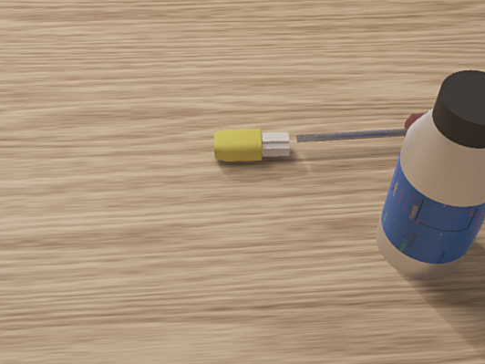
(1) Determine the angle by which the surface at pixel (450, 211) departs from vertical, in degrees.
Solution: 0 deg.
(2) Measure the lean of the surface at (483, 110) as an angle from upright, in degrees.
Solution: 90 deg.
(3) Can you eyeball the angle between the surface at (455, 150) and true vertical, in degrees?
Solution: 25 deg.
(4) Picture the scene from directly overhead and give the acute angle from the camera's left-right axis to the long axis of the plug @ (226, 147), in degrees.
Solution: 3 deg.
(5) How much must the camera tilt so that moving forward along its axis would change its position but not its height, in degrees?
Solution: 52 deg.
